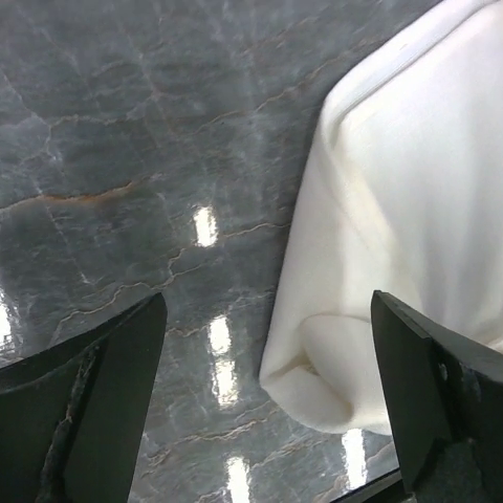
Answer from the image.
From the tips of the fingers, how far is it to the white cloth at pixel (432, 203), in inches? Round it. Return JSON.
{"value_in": 5}
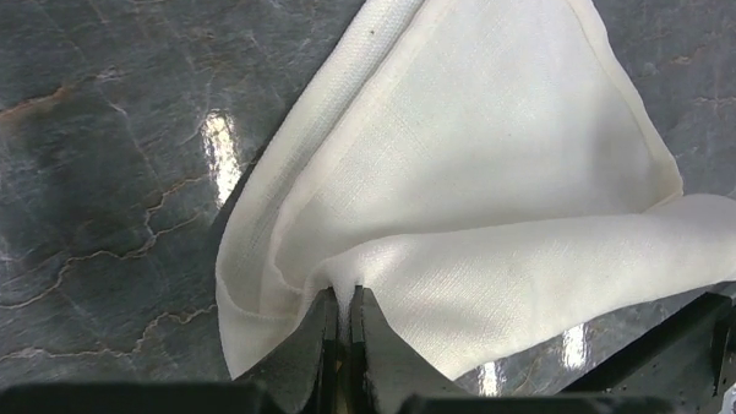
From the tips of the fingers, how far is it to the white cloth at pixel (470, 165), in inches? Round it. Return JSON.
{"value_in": 3}
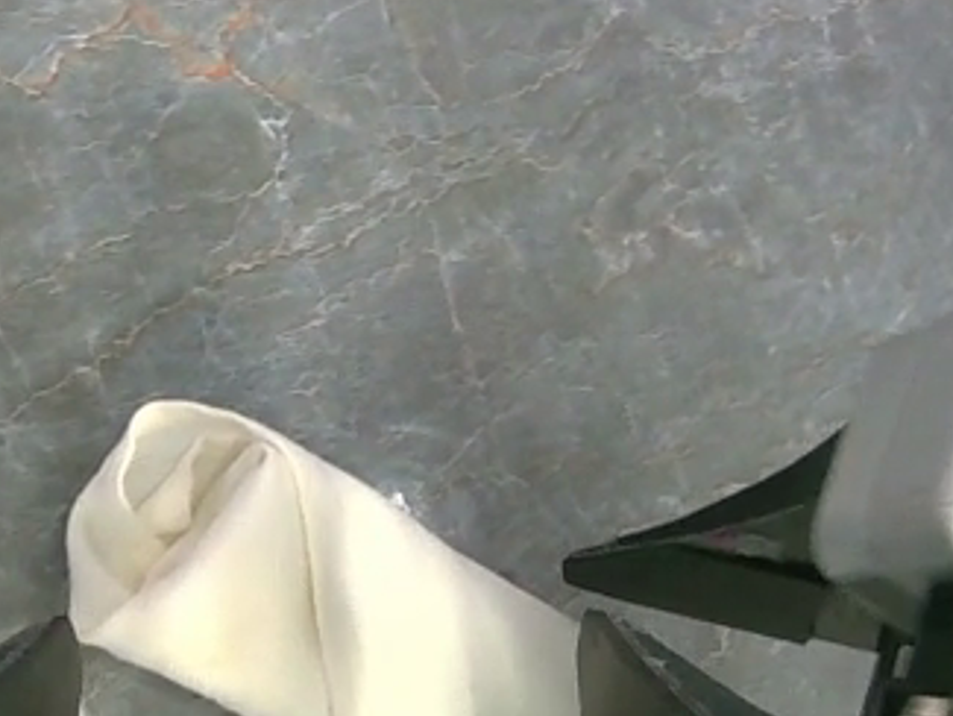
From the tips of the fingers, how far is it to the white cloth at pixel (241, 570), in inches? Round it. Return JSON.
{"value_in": 4}
